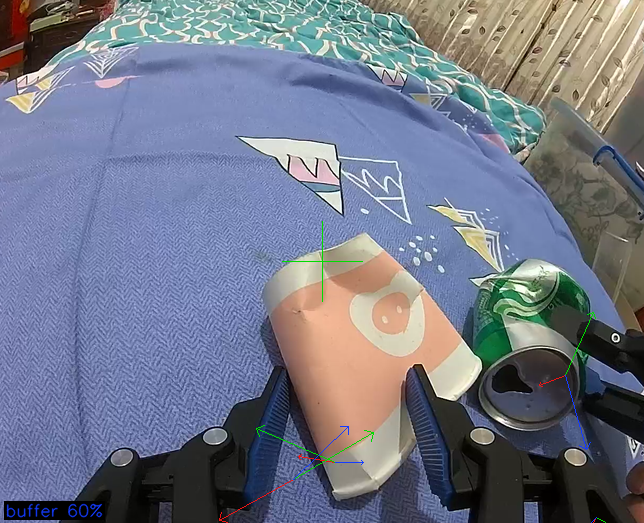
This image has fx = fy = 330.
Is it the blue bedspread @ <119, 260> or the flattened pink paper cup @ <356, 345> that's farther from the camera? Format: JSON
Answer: {"answer": "blue bedspread"}
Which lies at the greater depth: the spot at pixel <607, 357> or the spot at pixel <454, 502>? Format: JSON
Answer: {"answer": "spot at pixel <607, 357>"}
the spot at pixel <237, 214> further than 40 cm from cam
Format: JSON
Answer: {"answer": false}
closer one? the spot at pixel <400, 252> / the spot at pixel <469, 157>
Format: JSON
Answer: {"answer": "spot at pixel <400, 252>"}
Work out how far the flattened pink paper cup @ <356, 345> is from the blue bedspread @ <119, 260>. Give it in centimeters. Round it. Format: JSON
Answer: {"answer_cm": 12}
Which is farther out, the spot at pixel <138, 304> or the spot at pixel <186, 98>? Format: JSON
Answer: {"answer": "spot at pixel <186, 98>"}
